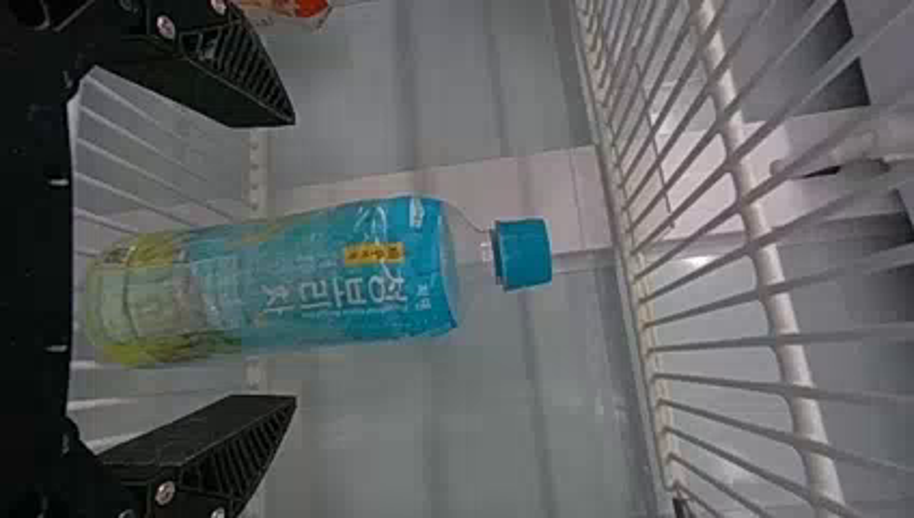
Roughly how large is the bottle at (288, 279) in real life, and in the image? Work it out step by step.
Physical size: about 20.2 cm
Edge pixels: (87, 301), (548, 252)
Apparent size = sqrt((548 - 87)^2 + (301 - 252)^2) = 464 px
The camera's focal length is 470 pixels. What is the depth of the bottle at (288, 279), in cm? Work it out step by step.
Depth = focal length * physical size / apparent size = 470 * 20.2 / 464 = 20.5 cm
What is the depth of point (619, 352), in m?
0.347
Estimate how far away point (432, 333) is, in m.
0.206
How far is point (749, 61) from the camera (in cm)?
36.7
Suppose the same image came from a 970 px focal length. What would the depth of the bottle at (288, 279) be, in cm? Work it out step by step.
Depth = focal length * physical size / apparent size = 970 * 20.2 / 464 = 42.2 cm
